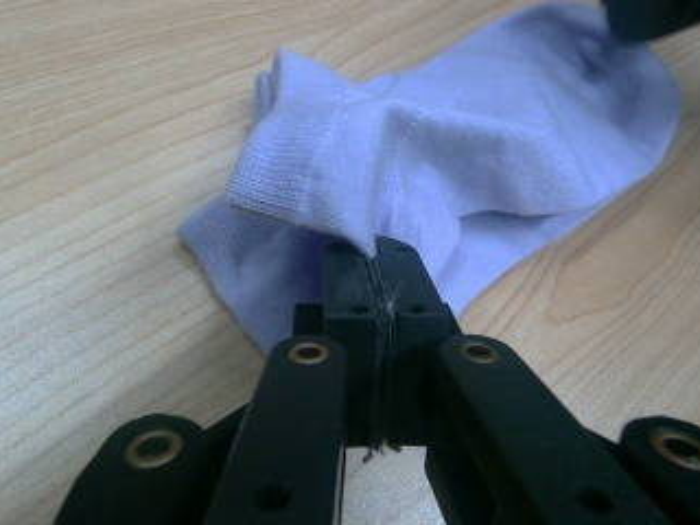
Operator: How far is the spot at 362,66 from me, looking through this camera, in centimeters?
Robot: 17.7
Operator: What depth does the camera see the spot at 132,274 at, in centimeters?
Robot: 12.0
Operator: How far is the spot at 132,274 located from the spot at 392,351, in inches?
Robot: 3.0
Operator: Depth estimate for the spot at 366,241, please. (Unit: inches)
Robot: 3.8
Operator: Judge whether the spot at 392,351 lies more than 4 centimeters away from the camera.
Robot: Yes.
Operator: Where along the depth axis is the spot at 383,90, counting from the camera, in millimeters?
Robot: 167
